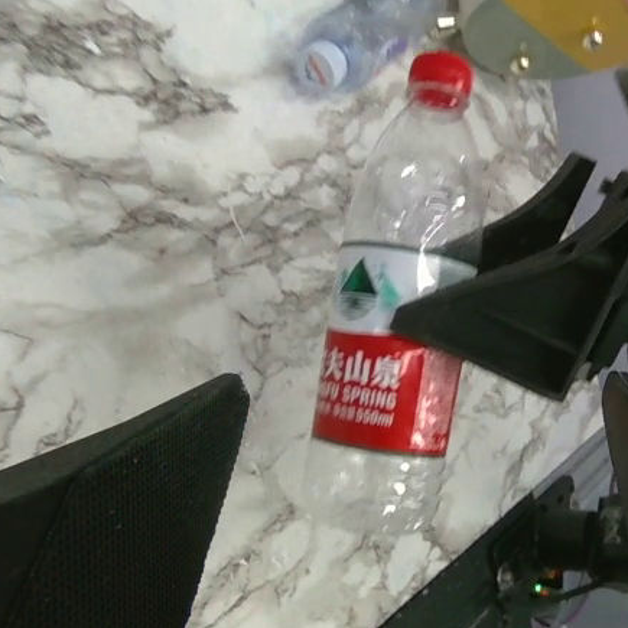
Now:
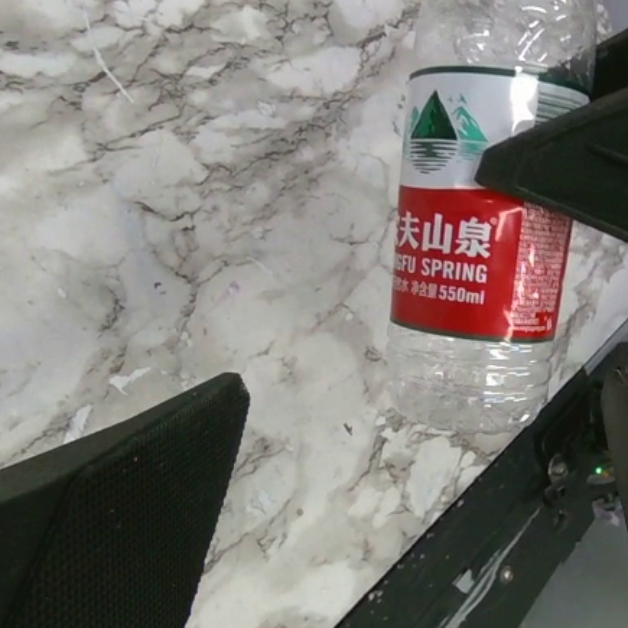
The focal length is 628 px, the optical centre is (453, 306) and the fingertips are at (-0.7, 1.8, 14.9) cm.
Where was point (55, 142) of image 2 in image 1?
[197, 265]
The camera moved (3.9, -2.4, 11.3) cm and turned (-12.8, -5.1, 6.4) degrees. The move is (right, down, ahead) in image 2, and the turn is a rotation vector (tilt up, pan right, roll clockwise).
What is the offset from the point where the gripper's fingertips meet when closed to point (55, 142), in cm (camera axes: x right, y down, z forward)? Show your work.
In image 1: (197, 265)
Lens distortion: small
With the camera's turn undone = (197, 265) rotated by (12.8, 5.1, -6.4) degrees = (242, 150)
Parallax in x = 242 - 55 = 187 px
Pixels from centre = 242 - 453 = -211 px
Depth = (focal length · move right - pixels from centre · move ahead) / parallax = (628 · 3.9 - (-211) · 11.3) / 187 = (2449.2 - (-2384.3)) / 187 = 4833.5 / 187 = 25.8 cm
Right of the camera ≈ -16.6 cm
Down from the camera ≈ -6.9 cm
Offset = (right, down, depth) - fingertips = (-16.6, -6.9, 25.8) - (-0.7, 1.8, 14.9) = (-15.9, -8.7, 10.9) cm
Between the fingers? no
